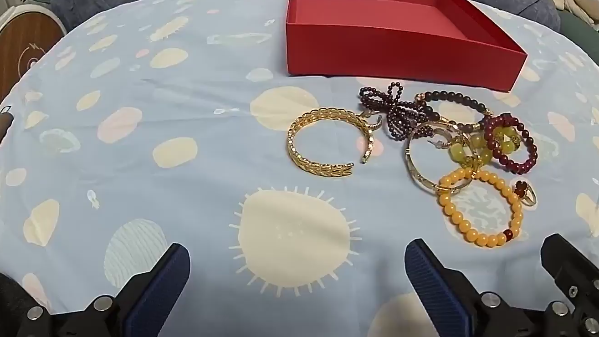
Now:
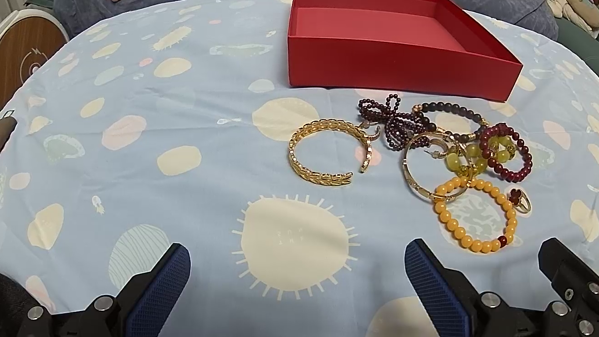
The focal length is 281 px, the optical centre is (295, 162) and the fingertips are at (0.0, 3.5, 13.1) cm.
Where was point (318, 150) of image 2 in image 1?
[318, 140]
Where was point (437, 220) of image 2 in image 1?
[442, 213]
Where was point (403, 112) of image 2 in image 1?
[406, 101]
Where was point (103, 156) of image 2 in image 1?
[98, 149]
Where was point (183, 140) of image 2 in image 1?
[180, 132]
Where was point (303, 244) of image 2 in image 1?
[302, 238]
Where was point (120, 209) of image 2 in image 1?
[116, 203]
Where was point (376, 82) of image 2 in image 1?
[377, 70]
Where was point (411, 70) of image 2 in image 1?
[413, 58]
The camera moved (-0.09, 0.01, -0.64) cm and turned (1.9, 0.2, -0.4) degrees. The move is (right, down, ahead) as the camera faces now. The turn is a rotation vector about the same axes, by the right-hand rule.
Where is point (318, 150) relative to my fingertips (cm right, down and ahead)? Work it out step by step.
Match in image 1: (318, 140)
Lens distortion: small
Corrected for the turn = (318, 140) rotated by (-1.9, -0.2, 0.4) degrees = (317, 150)
Parallax in x = 317 - 318 = -1 px, too small to triangulate
Depth by eye ~ 20.0 cm
Right of the camera = (x - centre x) * depth / focal length = (318 - 295) * 20.0 / 281 = 1.6 cm
Down from the camera = (y - centre y) * depth / focal length = (150 - 162) * 20.0 / 281 = -0.9 cm
From the fingertips = (right, down, depth) - fingertips = (1.6, -0.9, 20.0) - (0.0, 3.5, 13.1) = (1.6, -4.4, 6.9) cm
Between the fingers? no
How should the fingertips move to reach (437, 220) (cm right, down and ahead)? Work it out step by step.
Match in image 1: (442, 213)
Lens distortion: too large to triangulate
Depth by eye ~ 15.9 cm
Right of the camera ~ 9.1 cm
Down from the camera ~ 3.7 cm
From the fingertips = (right, down, depth) - fingertips = (9.1, 3.7, 15.9) - (0.0, 3.5, 13.1) = (9.1, 0.2, 2.8) cm
Between the fingers? no
